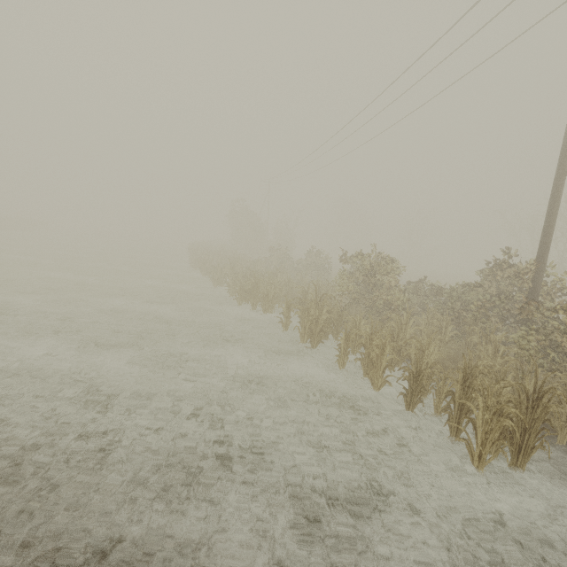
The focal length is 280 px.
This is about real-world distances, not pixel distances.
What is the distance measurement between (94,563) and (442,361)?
9.29 meters

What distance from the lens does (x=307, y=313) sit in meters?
9.67

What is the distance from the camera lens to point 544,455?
5.54m

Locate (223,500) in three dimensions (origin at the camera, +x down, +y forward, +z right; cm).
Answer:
(297, 387, -82)

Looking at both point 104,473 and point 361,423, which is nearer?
point 104,473

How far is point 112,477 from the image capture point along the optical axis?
4000mm

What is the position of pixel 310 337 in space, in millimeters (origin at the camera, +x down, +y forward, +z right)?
(1768, 9352, 891)

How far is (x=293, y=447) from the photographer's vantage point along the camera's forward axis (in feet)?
16.5

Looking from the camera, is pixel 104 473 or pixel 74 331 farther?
pixel 74 331

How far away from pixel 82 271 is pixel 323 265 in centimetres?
1648

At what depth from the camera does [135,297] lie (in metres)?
13.8

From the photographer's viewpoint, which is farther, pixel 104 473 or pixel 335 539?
pixel 104 473

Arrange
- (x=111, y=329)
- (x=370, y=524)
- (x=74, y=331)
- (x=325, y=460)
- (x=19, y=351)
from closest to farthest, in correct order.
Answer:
(x=370, y=524) → (x=325, y=460) → (x=19, y=351) → (x=74, y=331) → (x=111, y=329)

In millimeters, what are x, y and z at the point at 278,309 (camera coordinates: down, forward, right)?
(1324, 14367, -247)

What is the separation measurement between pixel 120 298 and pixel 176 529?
12023 mm

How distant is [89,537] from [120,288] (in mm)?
13962

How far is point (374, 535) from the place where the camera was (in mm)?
3666

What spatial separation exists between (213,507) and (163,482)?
0.84 meters

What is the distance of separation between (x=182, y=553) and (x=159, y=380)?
3.99 meters

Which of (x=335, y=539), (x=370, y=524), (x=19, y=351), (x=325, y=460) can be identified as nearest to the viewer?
(x=335, y=539)

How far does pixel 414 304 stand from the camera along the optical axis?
1256cm

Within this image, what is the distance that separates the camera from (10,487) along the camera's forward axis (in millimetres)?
3682

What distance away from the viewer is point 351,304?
13.2 meters
